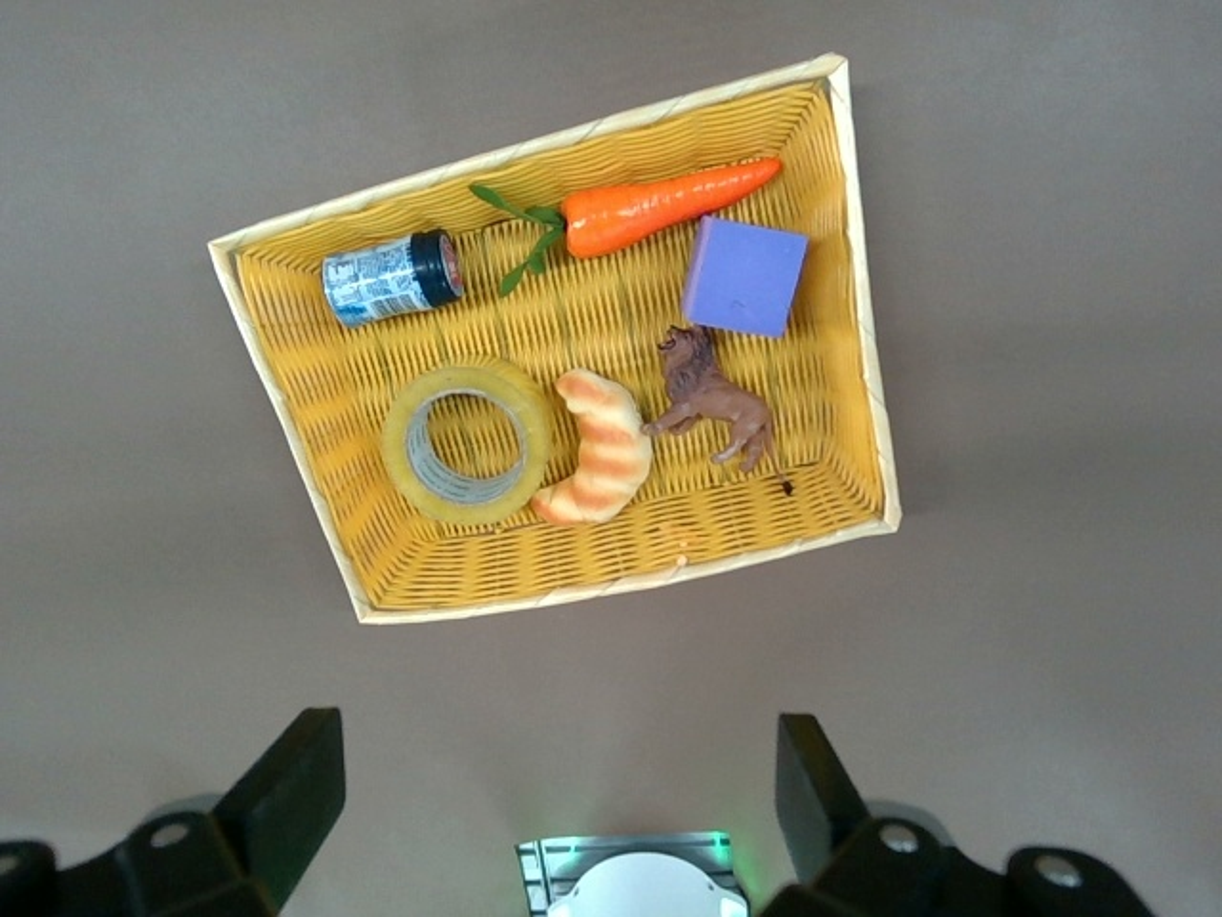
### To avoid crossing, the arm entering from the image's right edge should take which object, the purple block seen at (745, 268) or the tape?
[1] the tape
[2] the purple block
[2] the purple block

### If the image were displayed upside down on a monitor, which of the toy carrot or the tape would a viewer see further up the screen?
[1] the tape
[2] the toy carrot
[1] the tape

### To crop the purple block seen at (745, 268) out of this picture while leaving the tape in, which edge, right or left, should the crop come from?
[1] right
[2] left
[1] right

